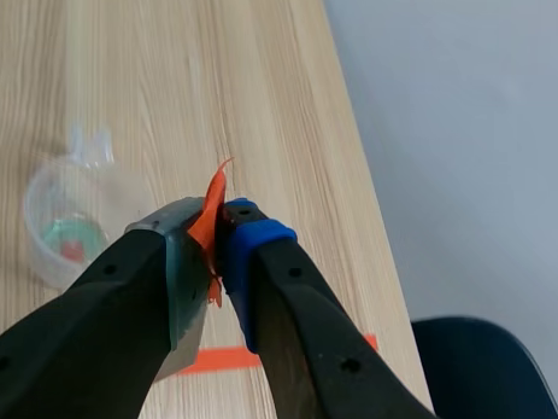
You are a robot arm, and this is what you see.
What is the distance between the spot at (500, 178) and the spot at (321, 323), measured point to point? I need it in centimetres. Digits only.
102
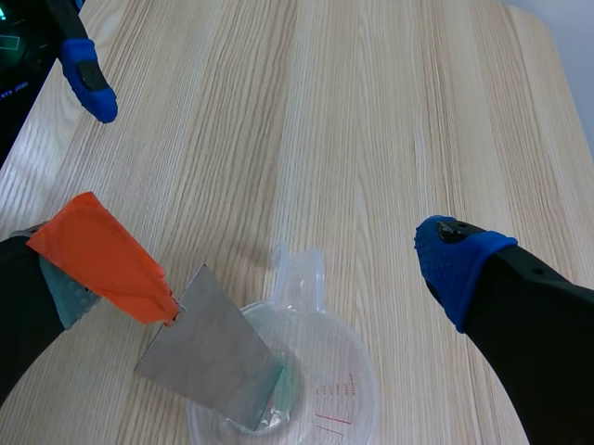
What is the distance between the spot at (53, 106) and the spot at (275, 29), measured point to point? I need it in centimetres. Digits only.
23
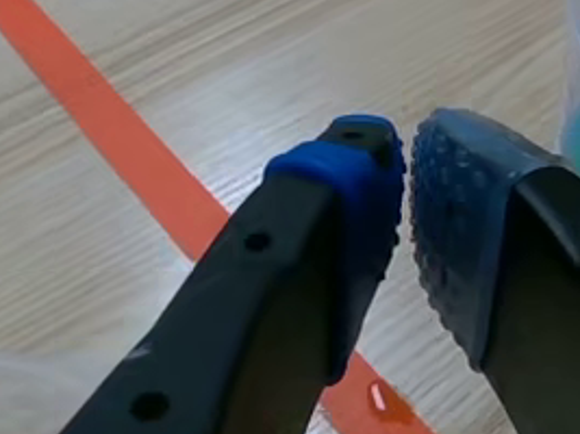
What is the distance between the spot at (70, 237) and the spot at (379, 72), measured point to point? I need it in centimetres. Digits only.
13
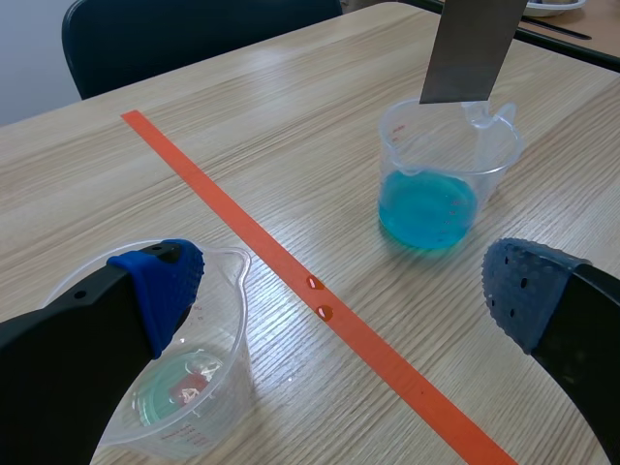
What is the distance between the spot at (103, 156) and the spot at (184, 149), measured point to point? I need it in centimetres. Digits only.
8
